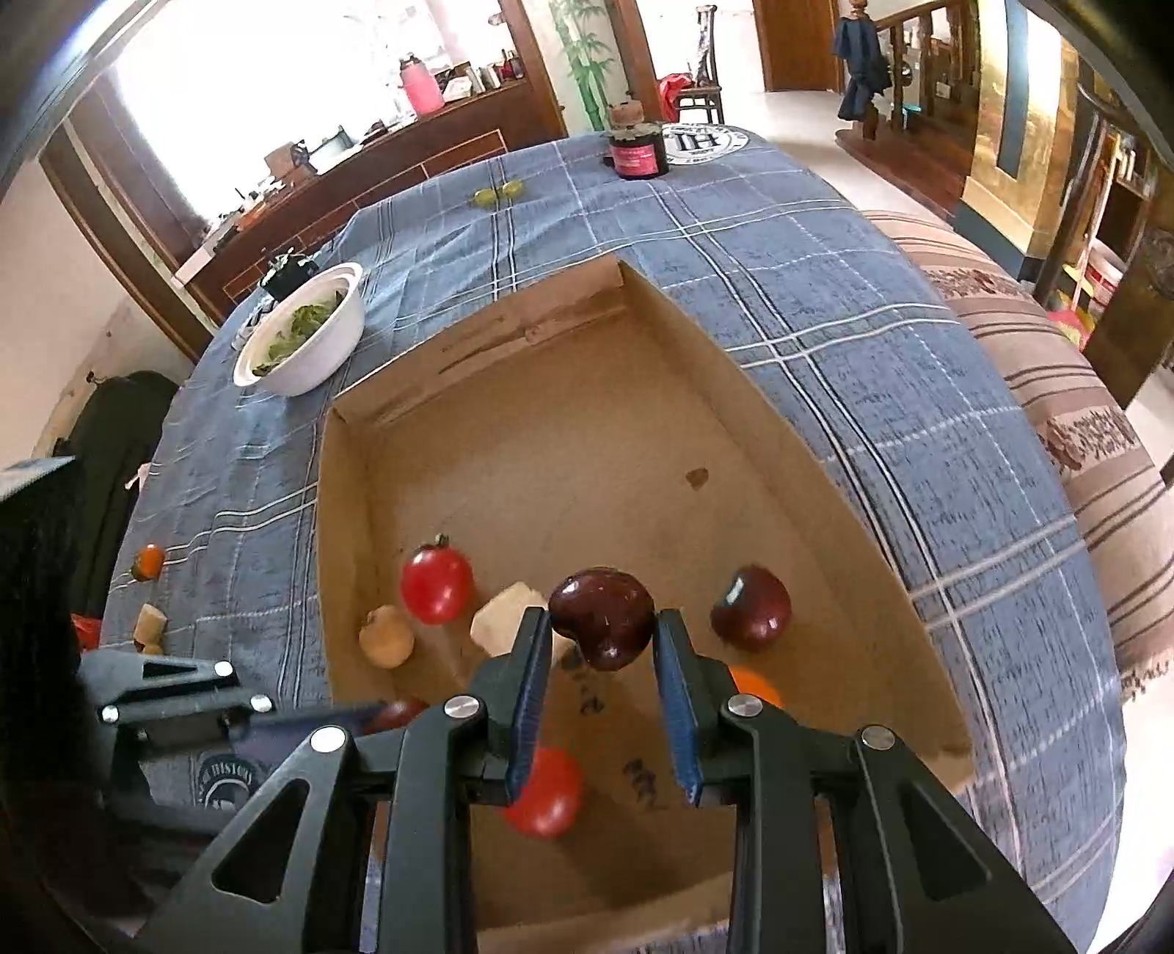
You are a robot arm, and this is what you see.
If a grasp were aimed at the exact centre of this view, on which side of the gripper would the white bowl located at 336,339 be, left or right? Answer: left
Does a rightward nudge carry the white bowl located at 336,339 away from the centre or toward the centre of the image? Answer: toward the centre
